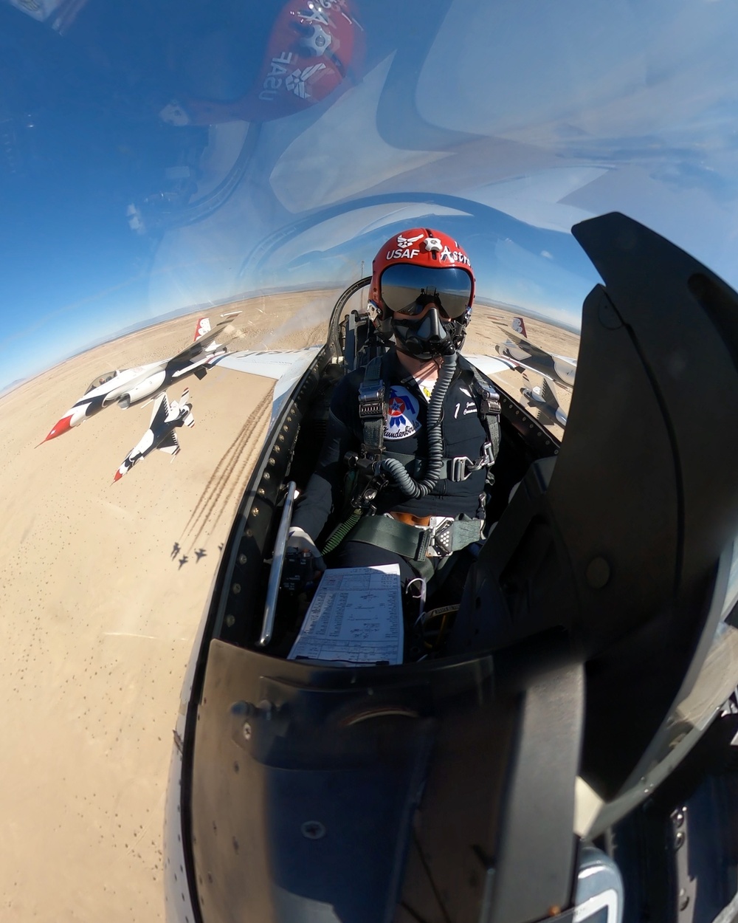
Quick one: depth of the point at 390,471? I need it in cm. Round it. 118 cm
What's the as-the-crow-flies distance from the pilot's glove at 301,562 to the oxygen hose at 432,439? I need it in cm. Round it. 41 cm
Need depth of the pilot's glove at 301,562 from the camera. I need it in cm. Round it. 112 cm
How far is the pilot at 407,424 to the red flight helmet at 421,279? I need it in cm. Round it. 35 cm
Estimate the distance from the camera to the pilot. I need it in cm. Round it. 124 cm
